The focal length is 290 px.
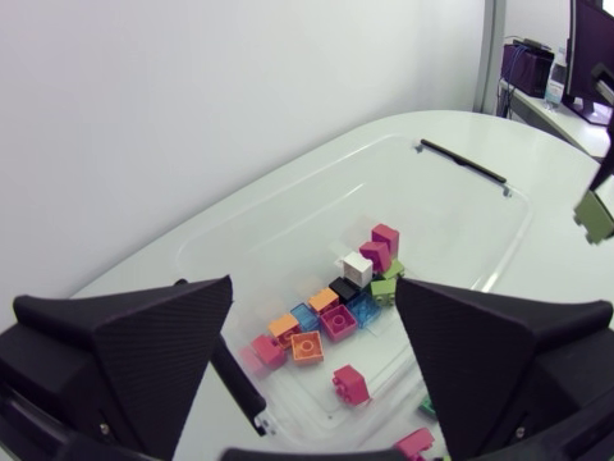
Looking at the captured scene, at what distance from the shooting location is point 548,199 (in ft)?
1.498

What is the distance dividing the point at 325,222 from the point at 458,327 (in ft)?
0.833

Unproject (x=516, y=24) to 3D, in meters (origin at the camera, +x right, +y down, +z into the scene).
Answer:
(1.400, -1.336, 1.177)

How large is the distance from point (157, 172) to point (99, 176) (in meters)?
0.106

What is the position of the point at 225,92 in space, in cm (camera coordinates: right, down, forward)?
(-14.4, -23.9, 45.4)

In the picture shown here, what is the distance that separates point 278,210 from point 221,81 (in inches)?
12.36

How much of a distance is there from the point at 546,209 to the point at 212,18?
0.711 meters

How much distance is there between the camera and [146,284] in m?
0.411

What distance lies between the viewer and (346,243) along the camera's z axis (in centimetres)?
36.1

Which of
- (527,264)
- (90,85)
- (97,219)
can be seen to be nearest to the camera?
(90,85)

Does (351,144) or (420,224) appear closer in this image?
(420,224)

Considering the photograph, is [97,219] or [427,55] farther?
[427,55]

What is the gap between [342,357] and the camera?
1.024ft

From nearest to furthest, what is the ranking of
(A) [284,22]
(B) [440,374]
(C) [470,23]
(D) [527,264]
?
(B) [440,374]
(D) [527,264]
(A) [284,22]
(C) [470,23]

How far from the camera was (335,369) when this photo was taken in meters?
0.303

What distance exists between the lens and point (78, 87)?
10.93 inches

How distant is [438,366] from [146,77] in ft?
1.564

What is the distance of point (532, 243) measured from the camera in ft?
1.265

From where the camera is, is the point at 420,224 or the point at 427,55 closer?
the point at 420,224

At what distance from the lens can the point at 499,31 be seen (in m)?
0.568

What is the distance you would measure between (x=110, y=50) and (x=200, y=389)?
46.7 cm

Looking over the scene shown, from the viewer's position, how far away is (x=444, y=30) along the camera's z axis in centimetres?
78.5

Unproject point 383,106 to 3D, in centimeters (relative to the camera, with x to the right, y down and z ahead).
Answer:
(22.1, -35.5, 76.5)
